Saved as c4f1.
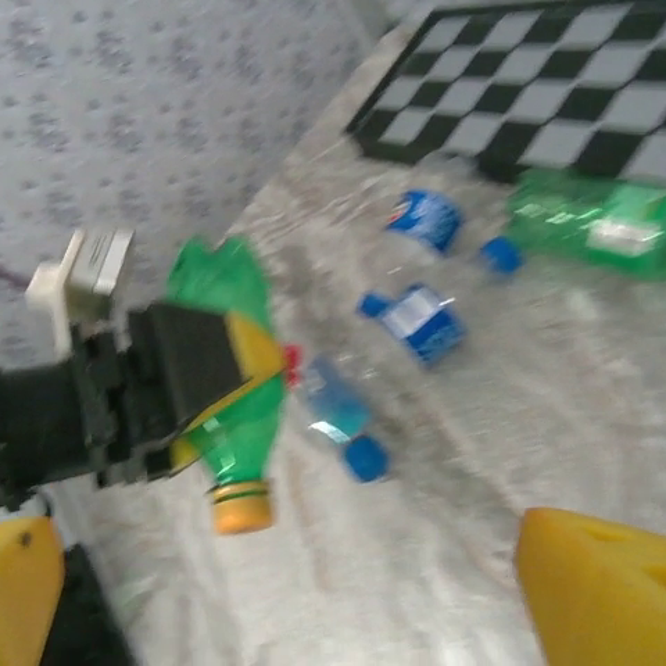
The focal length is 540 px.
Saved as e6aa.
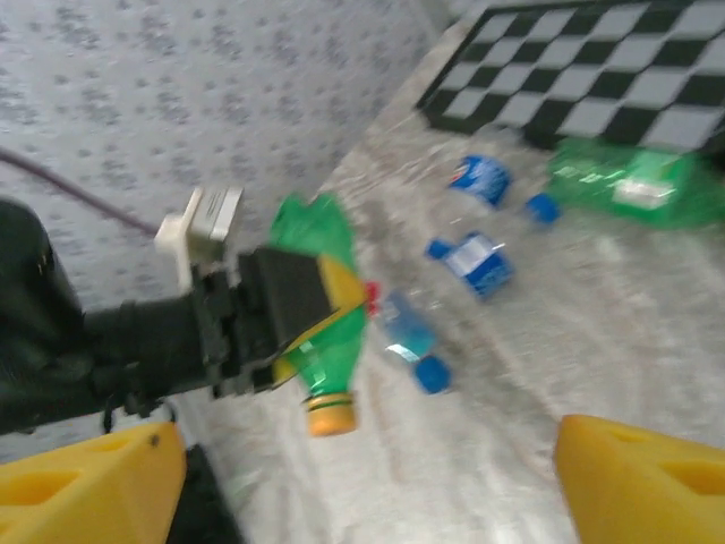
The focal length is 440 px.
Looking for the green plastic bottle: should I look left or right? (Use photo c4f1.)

Right.

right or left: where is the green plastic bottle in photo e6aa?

Right.

